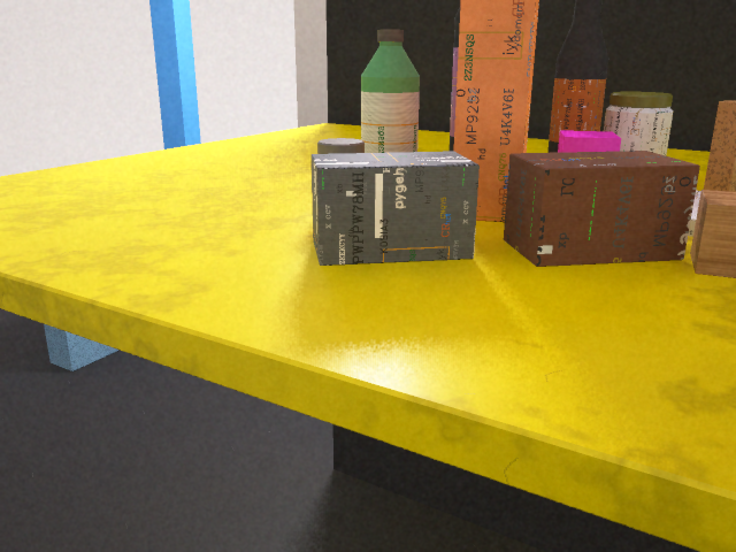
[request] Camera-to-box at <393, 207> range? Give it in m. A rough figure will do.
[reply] 0.46 metres.
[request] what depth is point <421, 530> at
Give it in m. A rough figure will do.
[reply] I'd estimate 1.46 metres.
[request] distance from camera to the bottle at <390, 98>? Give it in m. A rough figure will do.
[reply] Roughly 0.74 metres from the viewpoint.
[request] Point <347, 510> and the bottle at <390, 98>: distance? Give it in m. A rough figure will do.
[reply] It comes to 1.09 metres.
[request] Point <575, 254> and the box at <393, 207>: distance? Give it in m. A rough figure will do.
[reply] Roughly 0.14 metres.
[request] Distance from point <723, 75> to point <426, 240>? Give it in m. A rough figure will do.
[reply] About 0.76 metres, straight-line.
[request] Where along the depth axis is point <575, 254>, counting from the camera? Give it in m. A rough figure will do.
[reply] Depth: 0.47 metres.
